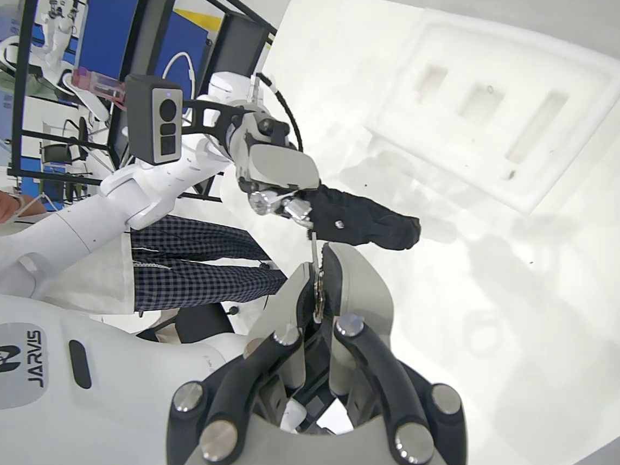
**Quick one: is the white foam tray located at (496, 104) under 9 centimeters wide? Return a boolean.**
False

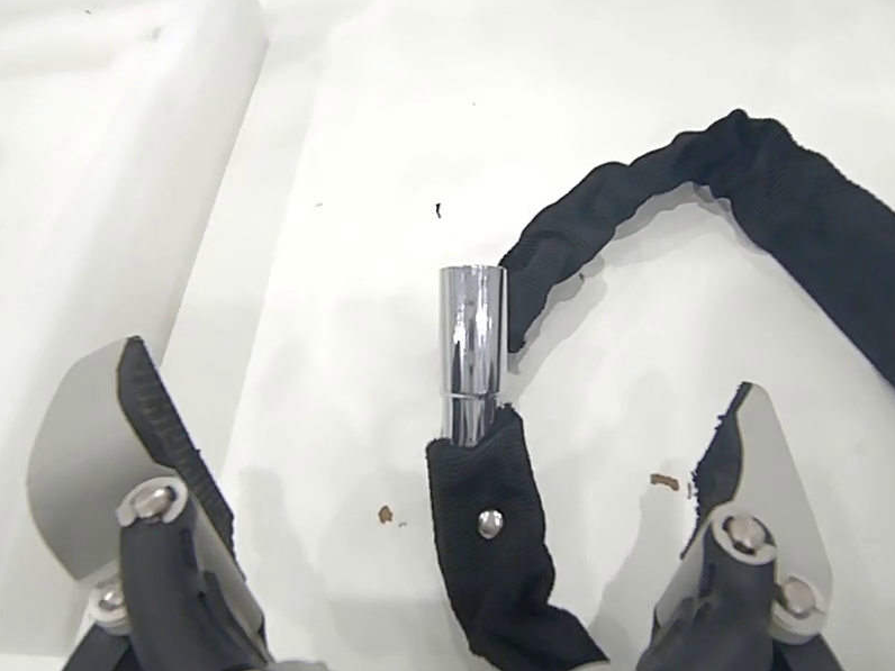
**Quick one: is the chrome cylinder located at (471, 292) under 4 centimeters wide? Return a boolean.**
True

